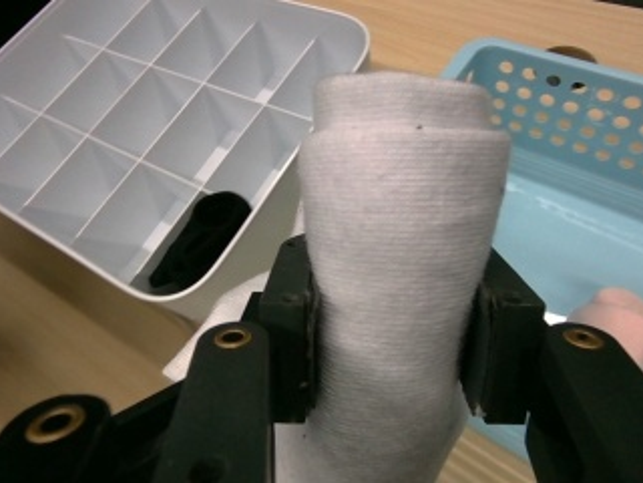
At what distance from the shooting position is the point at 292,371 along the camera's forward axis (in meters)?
0.076

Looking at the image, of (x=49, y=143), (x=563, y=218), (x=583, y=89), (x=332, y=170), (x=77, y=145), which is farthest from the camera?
(x=49, y=143)

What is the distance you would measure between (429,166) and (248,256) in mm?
215

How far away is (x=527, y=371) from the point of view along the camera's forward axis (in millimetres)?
74

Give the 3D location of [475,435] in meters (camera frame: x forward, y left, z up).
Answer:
(0.247, -0.089, -0.112)

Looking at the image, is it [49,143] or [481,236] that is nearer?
[481,236]

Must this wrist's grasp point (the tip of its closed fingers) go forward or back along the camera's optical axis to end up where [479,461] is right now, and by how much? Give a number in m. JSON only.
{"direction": "forward", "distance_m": 0.130}

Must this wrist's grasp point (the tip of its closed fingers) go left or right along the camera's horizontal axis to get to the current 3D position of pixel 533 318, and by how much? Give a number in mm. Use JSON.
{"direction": "right", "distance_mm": 21}

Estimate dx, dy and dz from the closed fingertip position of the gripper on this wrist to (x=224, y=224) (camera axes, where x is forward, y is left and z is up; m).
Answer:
(0.149, 0.071, 0.016)

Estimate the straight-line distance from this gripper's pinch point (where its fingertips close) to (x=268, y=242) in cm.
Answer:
18.1

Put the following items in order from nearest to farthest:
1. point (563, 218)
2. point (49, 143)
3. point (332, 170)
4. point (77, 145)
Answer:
point (332, 170) < point (563, 218) < point (77, 145) < point (49, 143)

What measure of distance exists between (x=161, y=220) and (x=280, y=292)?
1.023ft

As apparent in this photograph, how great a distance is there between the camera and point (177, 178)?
1.013ft

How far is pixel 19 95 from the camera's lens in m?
0.398

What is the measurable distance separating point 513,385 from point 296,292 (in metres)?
0.041

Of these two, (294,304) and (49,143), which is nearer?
(294,304)

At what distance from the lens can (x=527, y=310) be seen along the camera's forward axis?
72 mm

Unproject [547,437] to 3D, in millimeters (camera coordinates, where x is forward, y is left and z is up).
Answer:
(66, -35, -31)

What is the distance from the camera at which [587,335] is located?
0.070m

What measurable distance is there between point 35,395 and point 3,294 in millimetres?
100

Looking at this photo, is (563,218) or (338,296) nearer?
(338,296)

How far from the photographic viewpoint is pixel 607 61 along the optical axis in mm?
338

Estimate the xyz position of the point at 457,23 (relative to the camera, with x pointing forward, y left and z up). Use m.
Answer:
(0.392, -0.124, 0.200)

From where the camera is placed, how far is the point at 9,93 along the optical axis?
393 mm

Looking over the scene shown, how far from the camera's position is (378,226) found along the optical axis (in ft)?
0.227

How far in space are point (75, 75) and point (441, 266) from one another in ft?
1.507

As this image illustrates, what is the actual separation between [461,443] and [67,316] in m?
0.300
